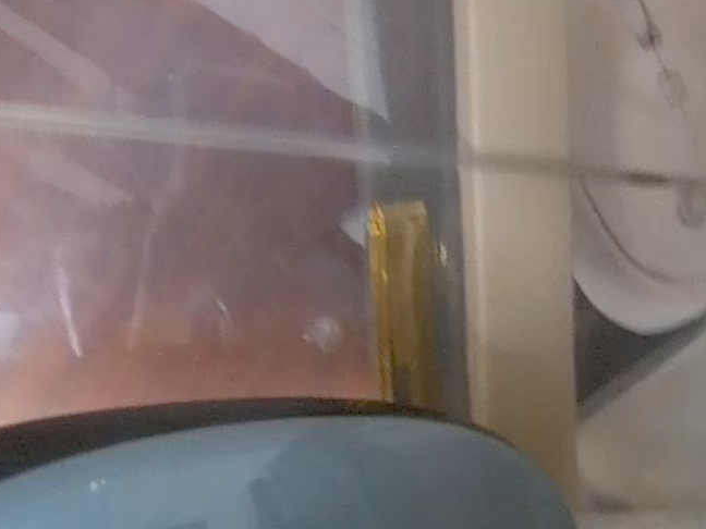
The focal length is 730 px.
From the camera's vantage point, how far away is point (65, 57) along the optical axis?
183mm

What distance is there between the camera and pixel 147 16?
185mm

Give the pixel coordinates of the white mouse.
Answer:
[657,127]

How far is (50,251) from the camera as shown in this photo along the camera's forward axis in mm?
185

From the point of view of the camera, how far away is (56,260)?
186 mm

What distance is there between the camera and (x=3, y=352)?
18.5 cm

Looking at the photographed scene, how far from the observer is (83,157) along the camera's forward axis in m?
0.185
